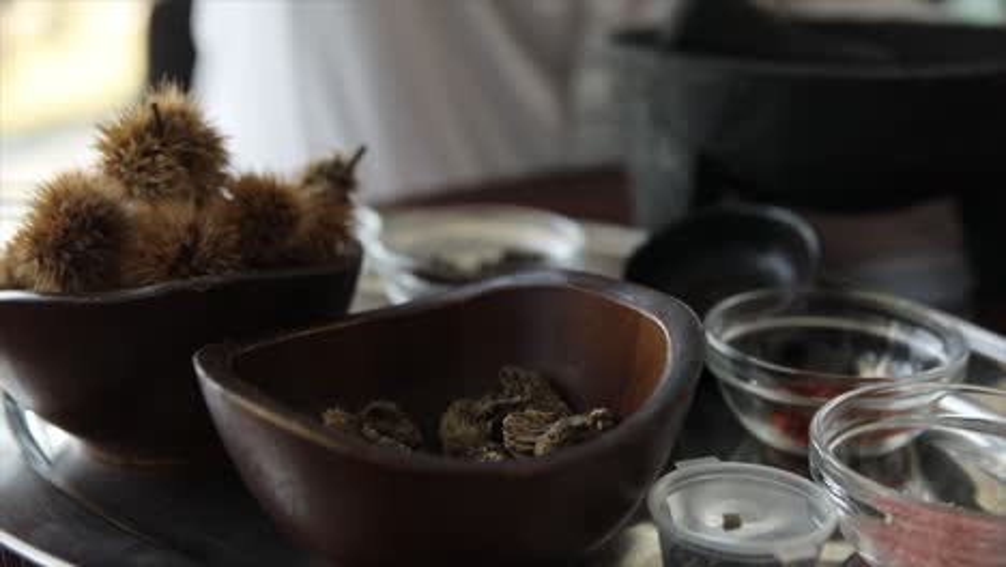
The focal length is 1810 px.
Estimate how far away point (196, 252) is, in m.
0.551
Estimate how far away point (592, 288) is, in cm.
56.5
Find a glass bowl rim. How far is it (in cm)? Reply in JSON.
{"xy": [852, 299], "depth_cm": 67.1}
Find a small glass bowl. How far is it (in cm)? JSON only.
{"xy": [820, 353], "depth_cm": 66.4}
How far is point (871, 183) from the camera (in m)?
0.757
